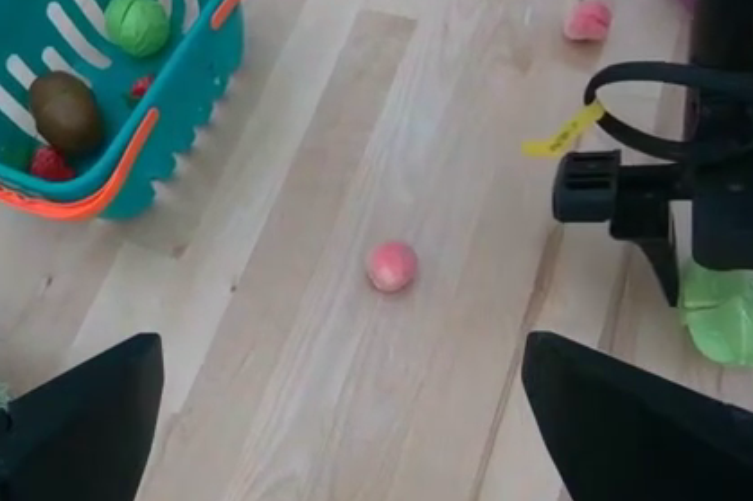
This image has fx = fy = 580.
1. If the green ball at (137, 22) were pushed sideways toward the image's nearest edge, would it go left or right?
left
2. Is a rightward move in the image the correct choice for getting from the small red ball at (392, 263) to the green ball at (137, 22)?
no
